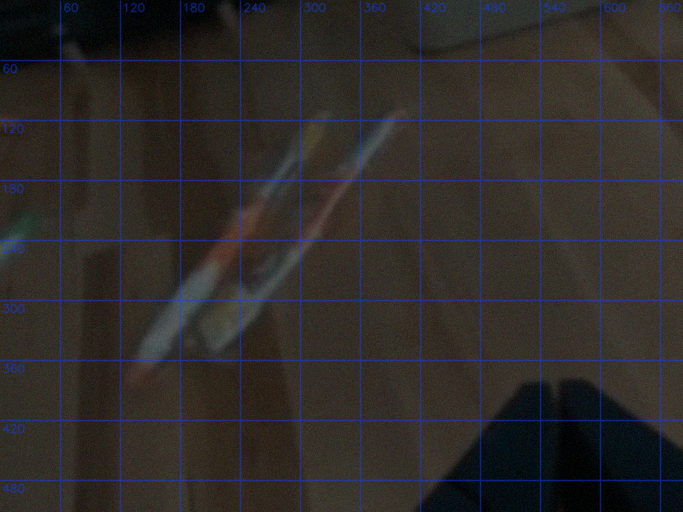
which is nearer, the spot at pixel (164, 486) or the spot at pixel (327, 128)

the spot at pixel (164, 486)

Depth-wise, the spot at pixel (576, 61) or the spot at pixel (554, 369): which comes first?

the spot at pixel (554, 369)

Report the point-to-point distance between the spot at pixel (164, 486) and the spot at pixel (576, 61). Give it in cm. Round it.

~32 cm

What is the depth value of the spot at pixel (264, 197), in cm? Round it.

~42 cm

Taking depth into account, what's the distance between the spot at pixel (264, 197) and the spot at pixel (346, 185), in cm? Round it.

~4 cm

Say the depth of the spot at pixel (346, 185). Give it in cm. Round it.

~42 cm

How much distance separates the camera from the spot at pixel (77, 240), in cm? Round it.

~44 cm

